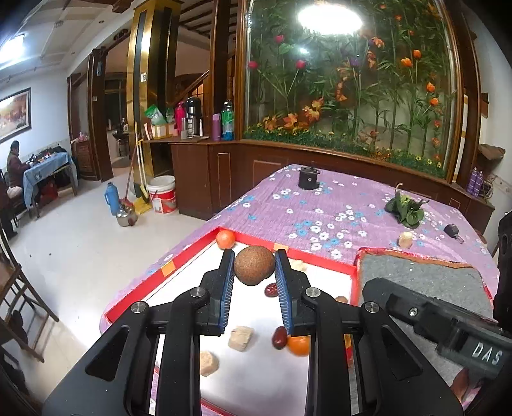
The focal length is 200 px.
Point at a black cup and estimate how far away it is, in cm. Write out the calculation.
Position in the image: (309, 179)
Edge pixels: (308, 166), (308, 190)
Span in the image = 190 - 166 = 24 px
True span ~ 7.5 cm
Depth = focal length * true span / span in the image = 200 * 7.5 / 24 = 62.5 cm
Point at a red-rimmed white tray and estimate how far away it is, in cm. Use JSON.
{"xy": [256, 378], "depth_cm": 14.8}
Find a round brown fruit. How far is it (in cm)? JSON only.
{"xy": [254, 265], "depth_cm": 10.5}
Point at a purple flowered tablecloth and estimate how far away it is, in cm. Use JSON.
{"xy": [320, 208], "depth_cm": 50.3}
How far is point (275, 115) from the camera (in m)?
1.410
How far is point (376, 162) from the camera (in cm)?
119.3
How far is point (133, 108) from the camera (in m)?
1.681
